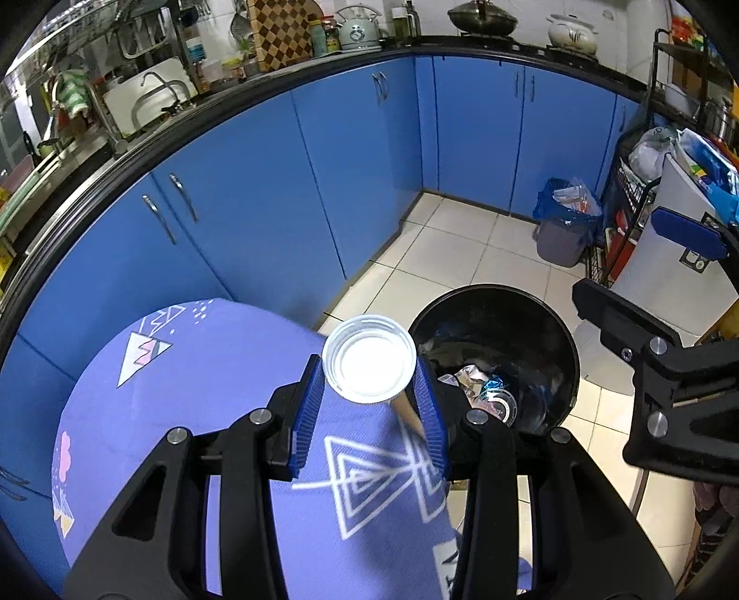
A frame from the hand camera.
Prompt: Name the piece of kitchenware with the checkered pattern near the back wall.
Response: A cutting board.

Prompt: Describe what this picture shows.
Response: A black gripper with blue fingertips holds a round white lid over a table with a patterned blue-purple cloth, next to a black bin in a kitchen with blue cabinets.

Prompt: How far from the spot at (x=329, y=478) is the black bin near (x=570, y=369)?
Response: 292 millimetres.

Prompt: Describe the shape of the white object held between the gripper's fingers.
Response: It is round, like a disc.

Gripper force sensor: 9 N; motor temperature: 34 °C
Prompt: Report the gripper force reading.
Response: 9 N

Prompt: does the black bin near (x=570, y=369) sit further than 150 millimetres away from the lens
(Y/N)
Response: Y.

Prompt: Need depth of the spot at (x=329, y=478) from the camera.
Response: 186 millimetres.

